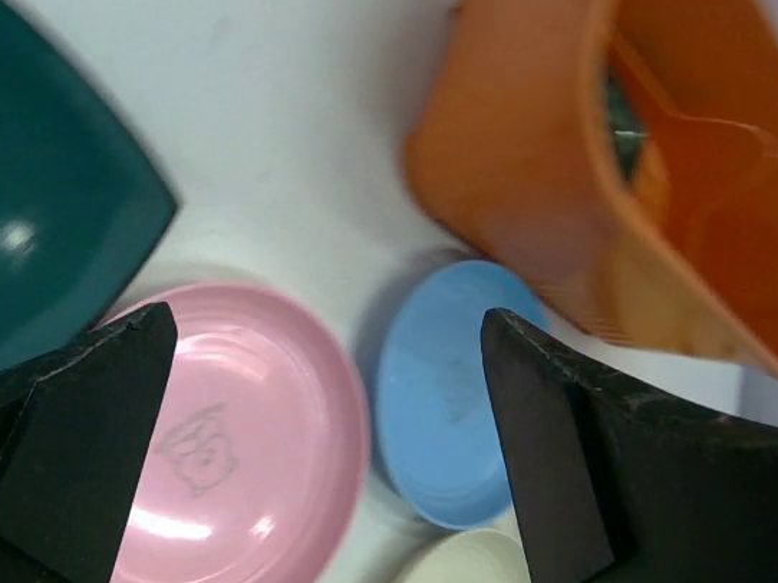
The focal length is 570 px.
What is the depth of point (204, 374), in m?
0.325
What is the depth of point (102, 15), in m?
0.310
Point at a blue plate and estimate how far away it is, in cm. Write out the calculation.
Location: (434, 415)
Opposite edges: (429, 520), (476, 261)
Size in the image = sqrt((476 - 429)**2 + (520 - 261)**2) = 263 px
True size ~ 19.2 cm
Depth = focal length * true size / size in the image = 570 * 19.2 / 263 = 41.6 cm
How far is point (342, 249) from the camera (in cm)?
39.4
